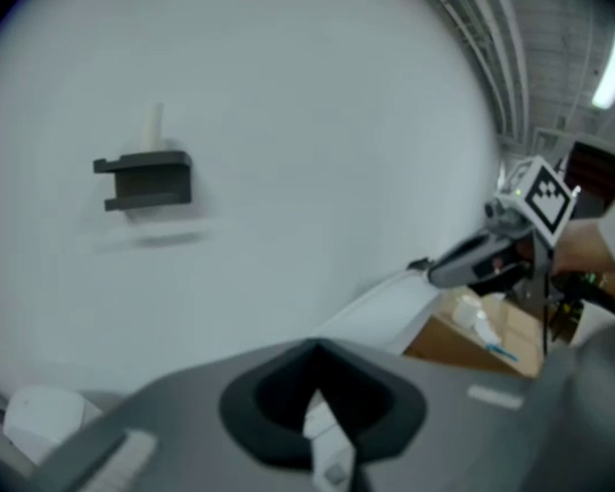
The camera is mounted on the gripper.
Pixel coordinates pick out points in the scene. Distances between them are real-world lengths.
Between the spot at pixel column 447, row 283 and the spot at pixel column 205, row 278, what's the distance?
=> 0.490 meters
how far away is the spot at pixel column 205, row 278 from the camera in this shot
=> 0.400 meters
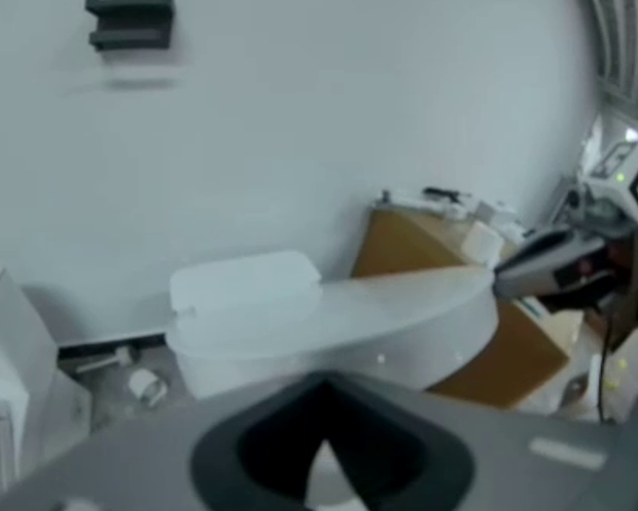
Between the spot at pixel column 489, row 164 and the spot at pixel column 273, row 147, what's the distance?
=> 1.264 meters
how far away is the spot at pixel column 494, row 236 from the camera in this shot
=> 0.613 meters
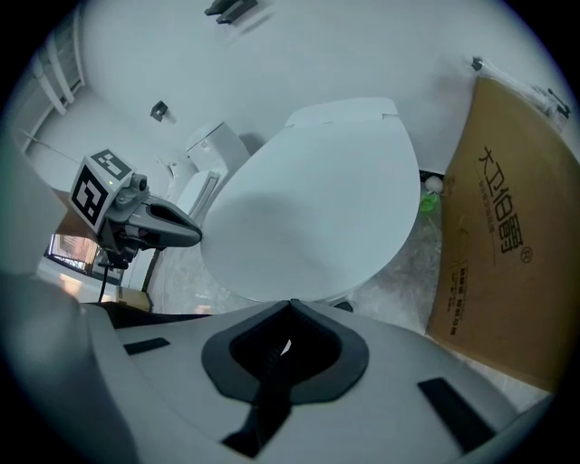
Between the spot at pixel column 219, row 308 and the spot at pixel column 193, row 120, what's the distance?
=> 1.523 meters
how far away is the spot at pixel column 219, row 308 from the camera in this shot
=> 0.839 meters
